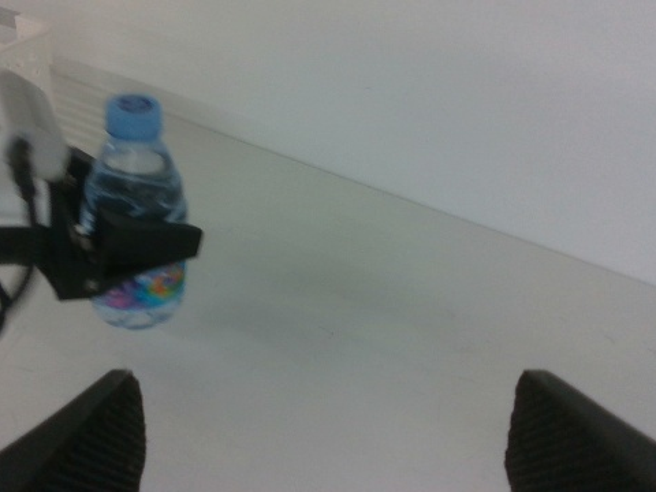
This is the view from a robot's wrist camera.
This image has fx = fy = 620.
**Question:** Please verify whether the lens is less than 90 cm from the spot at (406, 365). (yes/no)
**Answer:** Yes.

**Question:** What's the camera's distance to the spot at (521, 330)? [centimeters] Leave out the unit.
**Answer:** 52.3

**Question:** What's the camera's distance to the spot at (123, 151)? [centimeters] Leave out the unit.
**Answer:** 34.5

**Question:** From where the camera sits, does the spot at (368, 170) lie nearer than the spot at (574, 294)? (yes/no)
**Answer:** No.

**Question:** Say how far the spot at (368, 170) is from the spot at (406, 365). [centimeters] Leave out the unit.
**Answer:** 24.8

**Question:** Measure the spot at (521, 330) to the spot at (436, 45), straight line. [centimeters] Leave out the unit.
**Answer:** 25.6

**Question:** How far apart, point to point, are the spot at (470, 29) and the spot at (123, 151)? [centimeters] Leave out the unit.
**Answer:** 32.5

